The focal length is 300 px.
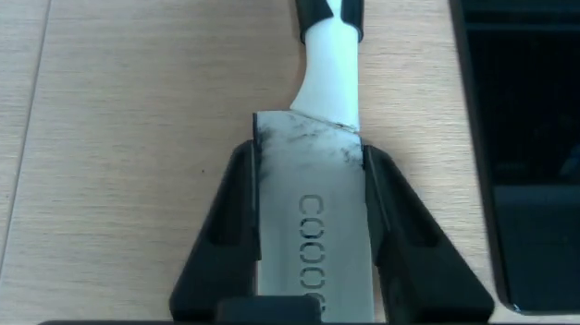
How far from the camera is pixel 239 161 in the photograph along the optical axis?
112 mm

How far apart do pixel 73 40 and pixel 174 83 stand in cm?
5.6

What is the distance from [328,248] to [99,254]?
0.314ft

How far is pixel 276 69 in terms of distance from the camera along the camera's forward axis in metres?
0.14

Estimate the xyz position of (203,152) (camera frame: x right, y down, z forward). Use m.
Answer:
(-0.038, -0.004, 0.134)

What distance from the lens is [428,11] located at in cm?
14.0

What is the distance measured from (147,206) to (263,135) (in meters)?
0.06

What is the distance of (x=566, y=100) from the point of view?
5.09 inches

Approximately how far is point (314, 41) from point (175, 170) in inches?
3.28

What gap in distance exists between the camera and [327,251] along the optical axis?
0.11 m

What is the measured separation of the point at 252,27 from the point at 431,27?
8.3cm

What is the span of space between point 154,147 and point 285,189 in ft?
0.20

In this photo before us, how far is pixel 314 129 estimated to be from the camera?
123mm

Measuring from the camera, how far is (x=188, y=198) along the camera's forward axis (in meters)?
0.13

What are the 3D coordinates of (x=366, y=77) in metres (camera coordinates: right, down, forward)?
(0.035, -0.039, 0.137)

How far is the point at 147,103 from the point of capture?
0.451 ft

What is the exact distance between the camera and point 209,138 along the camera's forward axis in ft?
0.44

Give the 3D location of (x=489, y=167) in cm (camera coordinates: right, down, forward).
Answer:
(8.5, 0.2, 12.8)
